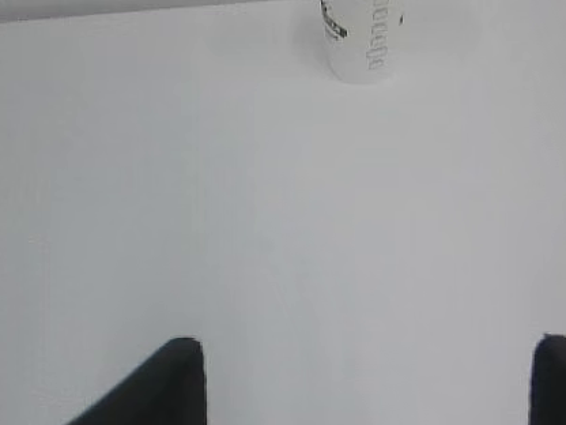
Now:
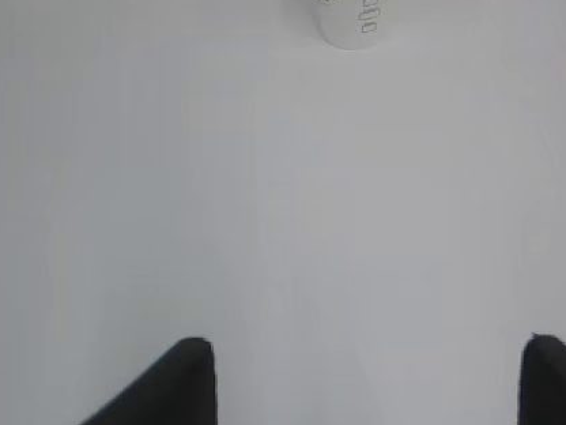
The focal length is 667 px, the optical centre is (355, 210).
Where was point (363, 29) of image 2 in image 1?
[372, 67]
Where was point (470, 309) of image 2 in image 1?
[472, 333]
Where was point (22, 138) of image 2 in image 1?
[50, 169]
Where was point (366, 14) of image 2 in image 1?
[374, 52]
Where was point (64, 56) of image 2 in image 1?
[89, 92]
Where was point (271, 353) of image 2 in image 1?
[284, 374]
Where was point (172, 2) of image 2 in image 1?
[190, 40]
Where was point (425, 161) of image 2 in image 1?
[429, 192]
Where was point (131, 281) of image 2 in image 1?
[152, 305]
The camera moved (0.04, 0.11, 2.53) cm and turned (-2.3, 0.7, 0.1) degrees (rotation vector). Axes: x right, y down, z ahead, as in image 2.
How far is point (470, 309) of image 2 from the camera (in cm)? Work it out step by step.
In image 1: (472, 333)
Lens distortion: small
Without the rotation = (472, 333) rotated by (2.3, -0.7, -0.1) degrees = (463, 305)
Shift in x = 463 - 470 = -7 px, too small to triangulate
Estimated depth ≈ 40.0 cm
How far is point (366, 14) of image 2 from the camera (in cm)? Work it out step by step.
In image 1: (374, 52)
Lens distortion: small
Without the rotation = (374, 52) rotated by (2.3, -0.7, -0.1) degrees = (366, 23)
Shift in y = 23 - 14 = 9 px, too small to triangulate
Estimated depth ≈ 52.5 cm
